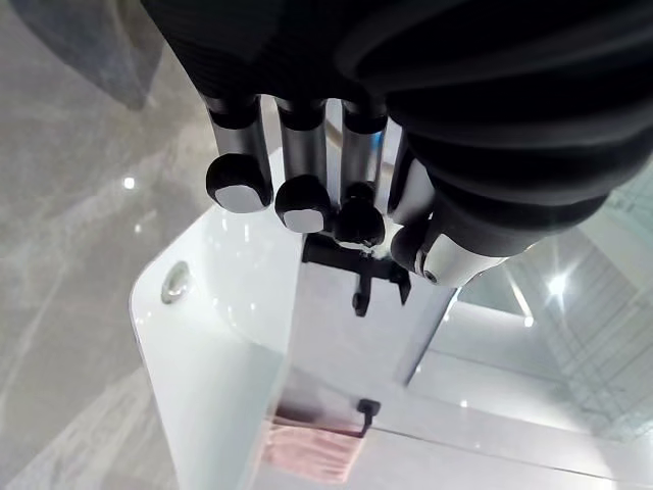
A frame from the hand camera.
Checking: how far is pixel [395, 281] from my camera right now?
It's 47.6 cm away.
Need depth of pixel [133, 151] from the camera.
I'd estimate 9.5 cm.
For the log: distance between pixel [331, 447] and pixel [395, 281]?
Just about 60.6 cm.
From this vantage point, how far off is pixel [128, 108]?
Around 9.2 cm.
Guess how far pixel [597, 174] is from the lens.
I'd say 4.9 cm.
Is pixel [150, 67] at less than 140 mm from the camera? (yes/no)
yes
